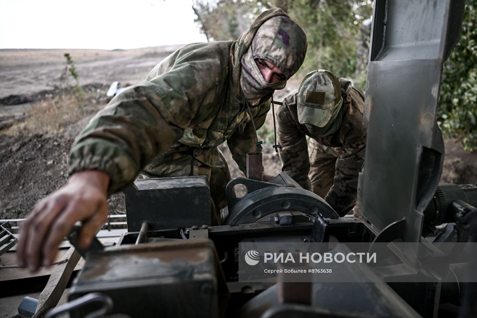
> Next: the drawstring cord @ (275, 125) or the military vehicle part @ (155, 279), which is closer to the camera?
The military vehicle part
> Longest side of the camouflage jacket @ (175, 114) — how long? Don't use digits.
Eighty centimetres
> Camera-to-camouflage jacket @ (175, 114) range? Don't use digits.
One hundred thirty centimetres
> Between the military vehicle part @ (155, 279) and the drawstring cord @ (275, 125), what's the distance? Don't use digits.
One hundred seventeen centimetres
